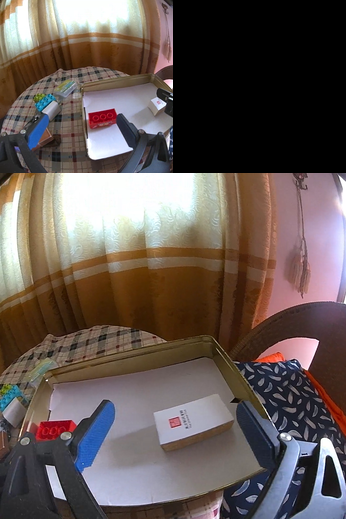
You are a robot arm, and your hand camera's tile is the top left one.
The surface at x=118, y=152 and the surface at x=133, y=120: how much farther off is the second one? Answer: 5.2 centimeters
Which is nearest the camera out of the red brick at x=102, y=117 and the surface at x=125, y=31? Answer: The red brick at x=102, y=117
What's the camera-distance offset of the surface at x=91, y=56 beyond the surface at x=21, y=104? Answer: 30.0 centimeters
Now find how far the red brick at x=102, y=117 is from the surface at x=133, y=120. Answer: 7.9 centimeters
